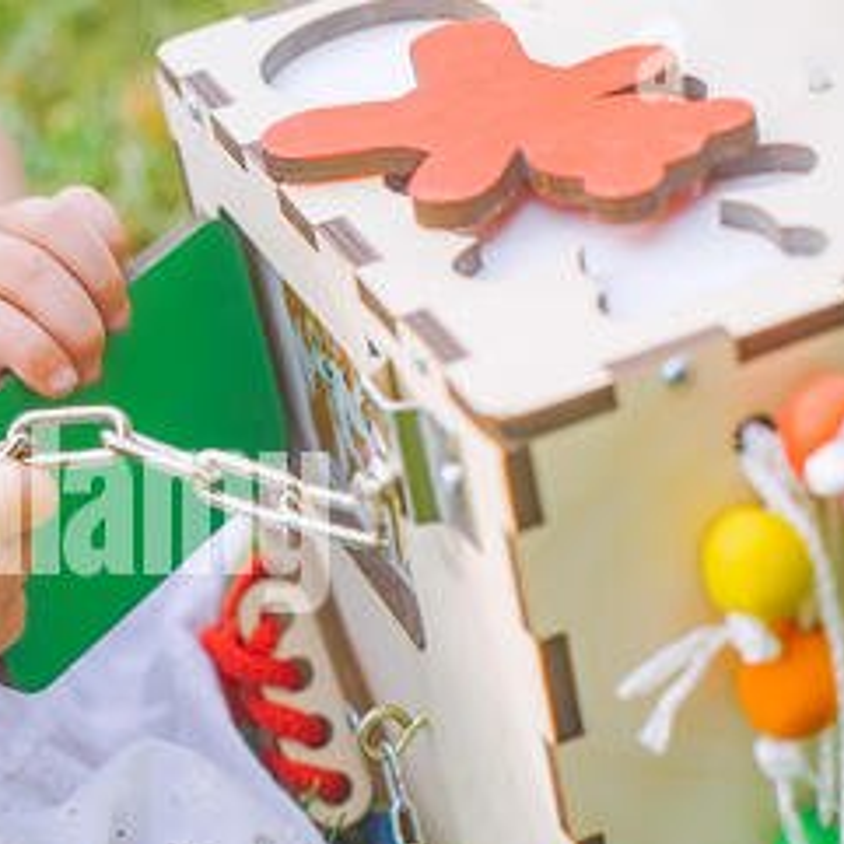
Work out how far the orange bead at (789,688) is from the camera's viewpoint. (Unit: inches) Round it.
25 inches

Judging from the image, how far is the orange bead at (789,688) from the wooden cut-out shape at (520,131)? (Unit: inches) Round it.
5 inches

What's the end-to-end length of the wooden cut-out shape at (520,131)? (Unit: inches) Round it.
4 inches

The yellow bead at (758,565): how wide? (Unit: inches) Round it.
1 inch

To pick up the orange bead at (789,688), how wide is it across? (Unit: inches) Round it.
1 inch

